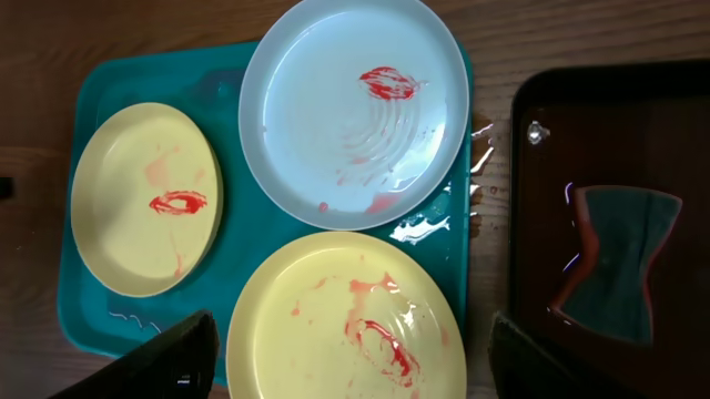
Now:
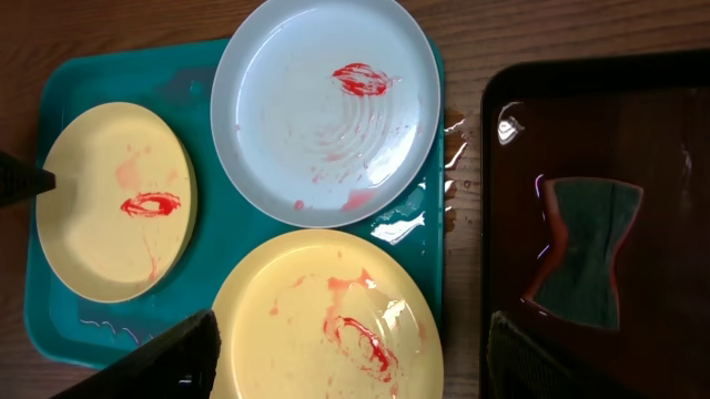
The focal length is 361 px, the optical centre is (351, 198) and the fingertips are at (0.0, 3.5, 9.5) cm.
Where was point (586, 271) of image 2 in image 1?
[618, 282]
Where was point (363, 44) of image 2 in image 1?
[391, 47]
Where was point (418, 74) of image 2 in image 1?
[446, 78]
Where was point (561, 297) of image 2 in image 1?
[592, 309]
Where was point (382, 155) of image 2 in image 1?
[407, 159]
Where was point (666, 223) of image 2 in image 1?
[706, 235]
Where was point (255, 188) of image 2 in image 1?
[280, 190]
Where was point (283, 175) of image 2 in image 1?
[308, 177]
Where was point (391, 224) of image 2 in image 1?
[414, 228]
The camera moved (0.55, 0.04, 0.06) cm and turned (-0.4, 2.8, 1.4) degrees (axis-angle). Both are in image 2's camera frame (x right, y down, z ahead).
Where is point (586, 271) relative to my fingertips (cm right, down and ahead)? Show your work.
Match in image 1: (618, 282)
Lens distortion: small
Without the rotation = (618, 282) rotated by (0.4, -2.8, -1.4) degrees = (593, 270)
Disparity in x = 593 - 586 = 7 px, too small to triangulate
Estimated depth ≈ 23.9 cm
Right of the camera ≈ 15.7 cm
Down from the camera ≈ 4.9 cm
Offset = (right, down, depth) - fingertips = (15.7, 4.9, 23.9) - (0.0, 3.5, 9.5) = (15.7, 1.4, 14.4) cm
Between the fingers? no
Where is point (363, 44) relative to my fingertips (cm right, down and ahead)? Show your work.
Match in image 1: (391, 47)
Lens distortion: small
Without the rotation = (391, 47) rotated by (0.4, -2.8, -1.4) degrees = (370, 44)
Disparity in x = 370 - 363 = 7 px, too small to triangulate
Estimated depth ≈ 27.9 cm
Right of the camera = (x - centre x) × depth / focal length = (363 - 351) × 27.9 / 361 = 0.9 cm
Down from the camera = (y - centre y) × depth / focal length = (44 - 198) × 27.9 / 361 = -11.9 cm
Offset = (right, down, depth) - fingertips = (0.9, -11.9, 27.9) - (0.0, 3.5, 9.5) = (0.9, -15.4, 18.4) cm
Between the fingers? no
